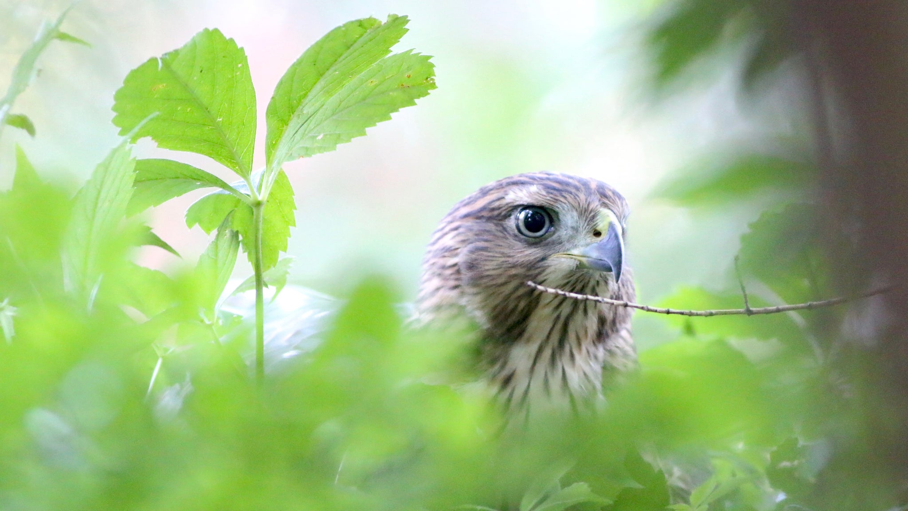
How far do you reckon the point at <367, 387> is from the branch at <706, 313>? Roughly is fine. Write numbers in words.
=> Twenty-four centimetres.
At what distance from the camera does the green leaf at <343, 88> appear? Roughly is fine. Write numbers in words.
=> Forty-one centimetres.
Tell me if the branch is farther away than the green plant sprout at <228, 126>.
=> Yes.
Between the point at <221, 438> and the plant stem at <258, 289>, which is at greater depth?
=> The plant stem at <258, 289>.
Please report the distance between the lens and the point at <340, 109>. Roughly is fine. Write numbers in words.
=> Forty-two centimetres.
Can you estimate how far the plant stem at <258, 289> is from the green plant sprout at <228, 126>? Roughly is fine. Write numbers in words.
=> Six centimetres.
